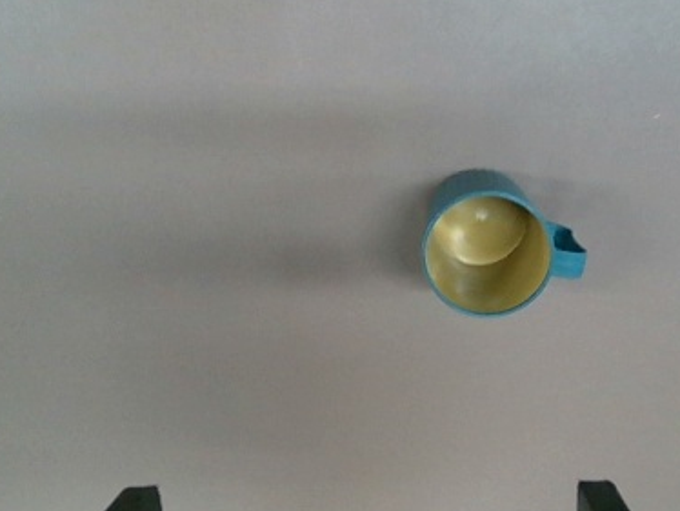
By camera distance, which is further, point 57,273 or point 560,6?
point 57,273

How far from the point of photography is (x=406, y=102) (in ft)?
1.650

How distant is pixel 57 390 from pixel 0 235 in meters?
0.135

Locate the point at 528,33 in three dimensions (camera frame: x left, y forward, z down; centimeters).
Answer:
(-13.1, 47.6, -15.5)

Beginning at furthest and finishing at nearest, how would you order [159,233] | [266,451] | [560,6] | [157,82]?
1. [266,451]
2. [159,233]
3. [157,82]
4. [560,6]

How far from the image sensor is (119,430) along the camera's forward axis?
615mm

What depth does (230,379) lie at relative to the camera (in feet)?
1.927

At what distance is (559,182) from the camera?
19.82 inches

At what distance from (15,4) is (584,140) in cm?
42.0

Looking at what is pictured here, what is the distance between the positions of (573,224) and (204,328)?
300 mm

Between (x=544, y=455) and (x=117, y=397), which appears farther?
(x=117, y=397)

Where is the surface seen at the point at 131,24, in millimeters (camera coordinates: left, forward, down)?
(147, 515, -165)

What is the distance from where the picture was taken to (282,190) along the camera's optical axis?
0.535 metres

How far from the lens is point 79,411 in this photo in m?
0.616

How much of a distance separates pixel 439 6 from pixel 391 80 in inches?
2.40

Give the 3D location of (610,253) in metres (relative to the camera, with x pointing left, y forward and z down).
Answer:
(-0.204, 0.513, -0.001)

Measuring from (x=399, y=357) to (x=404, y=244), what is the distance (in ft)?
0.306

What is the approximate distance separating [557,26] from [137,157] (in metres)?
0.321

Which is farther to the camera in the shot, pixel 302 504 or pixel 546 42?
pixel 302 504

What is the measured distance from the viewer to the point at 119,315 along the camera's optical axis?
584 millimetres

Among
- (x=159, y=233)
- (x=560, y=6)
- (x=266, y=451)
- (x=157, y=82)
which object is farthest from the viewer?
(x=266, y=451)

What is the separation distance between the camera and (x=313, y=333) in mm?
566

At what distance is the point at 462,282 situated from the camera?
505 millimetres
